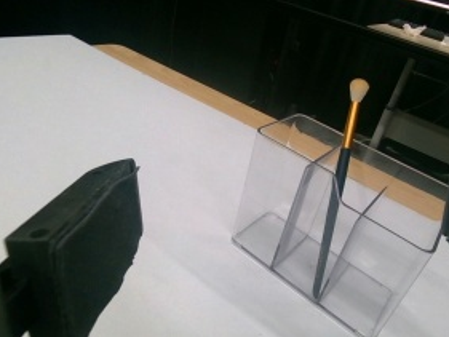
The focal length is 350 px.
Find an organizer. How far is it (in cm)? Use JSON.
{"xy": [389, 205], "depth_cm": 25.5}
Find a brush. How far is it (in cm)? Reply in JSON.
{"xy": [358, 85], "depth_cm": 25.2}
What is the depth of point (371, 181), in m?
0.261
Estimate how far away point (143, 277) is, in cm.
23.6
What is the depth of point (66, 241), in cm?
5.8
